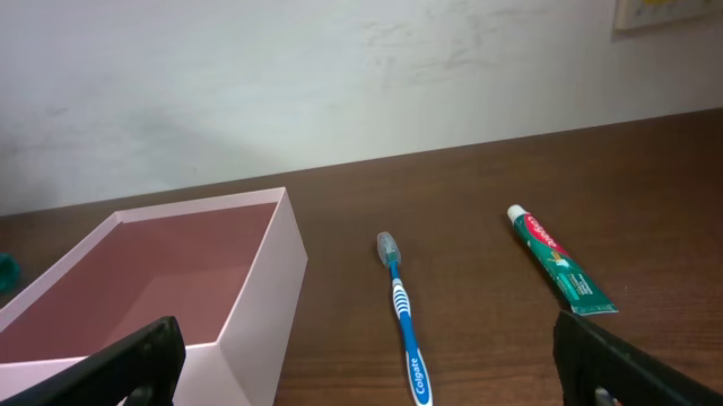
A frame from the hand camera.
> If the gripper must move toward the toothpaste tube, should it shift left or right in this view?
right
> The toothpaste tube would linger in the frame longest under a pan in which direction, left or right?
right
